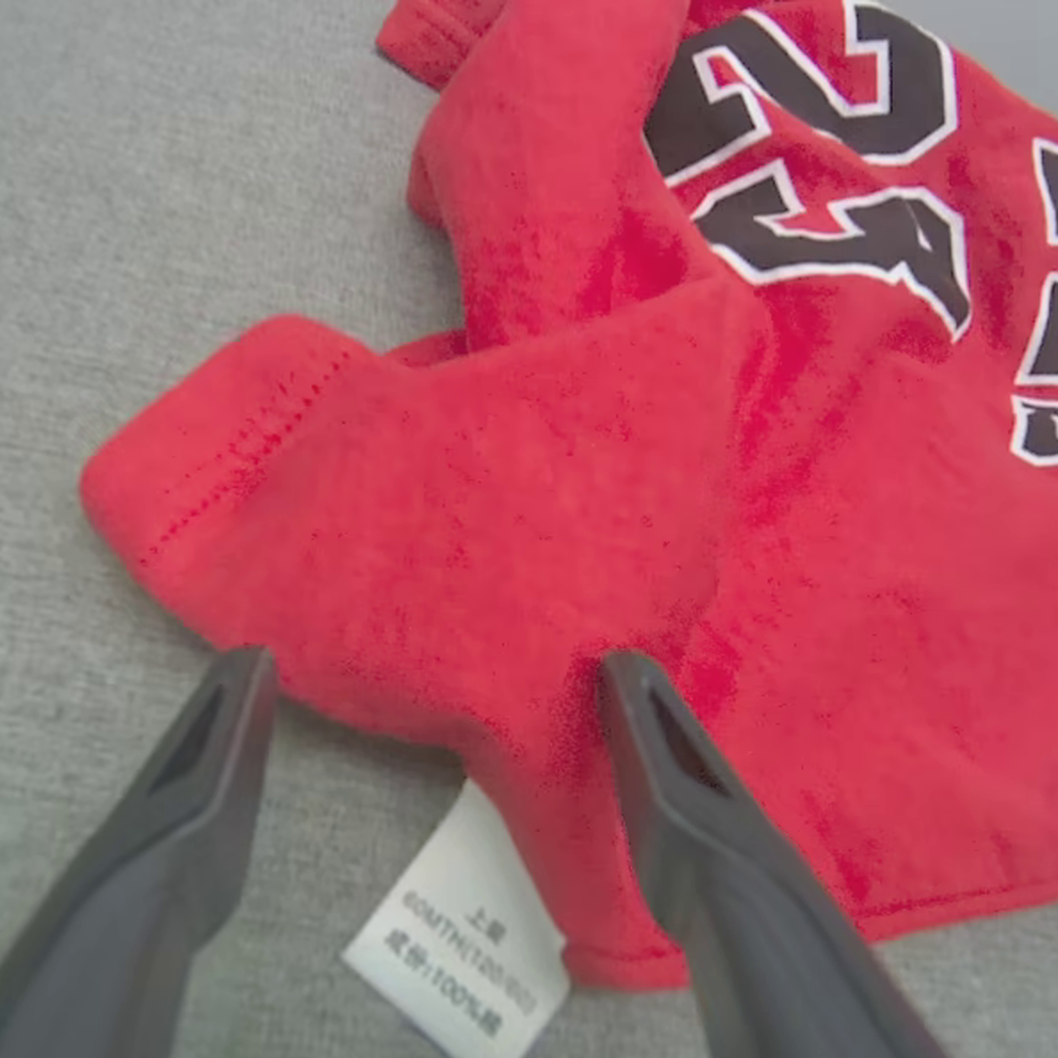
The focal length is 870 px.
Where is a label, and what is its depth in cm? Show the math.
Location: (458, 937)
Opposite edges: (400, 876), (567, 998)
Span in pixels = sqrt((567 - 400)^2 + (998 - 876)^2) = 207 px
Physical span ≈ 2.8 cm
Depth = focal length * physical span / span in pixels = 870 * 2.8 / 207 = 11.8 cm
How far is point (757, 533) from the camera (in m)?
0.16
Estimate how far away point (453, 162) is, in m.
0.16
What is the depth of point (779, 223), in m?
0.19
